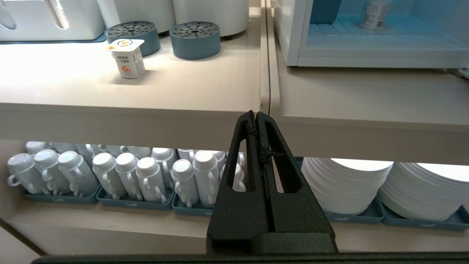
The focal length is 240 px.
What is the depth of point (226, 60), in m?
0.542
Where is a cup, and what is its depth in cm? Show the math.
Position in the image: (126, 58)
Edges: (125, 38), (126, 78)
Size in pixels = √((126 − 125)² + (78 − 38)²) = 40 px
True size ≈ 7.9 cm
Distance = focal length × true size ÷ size in pixels = 240 × 7.9 ÷ 40 = 47.4 cm
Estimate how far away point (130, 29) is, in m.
0.575
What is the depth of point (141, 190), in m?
0.777
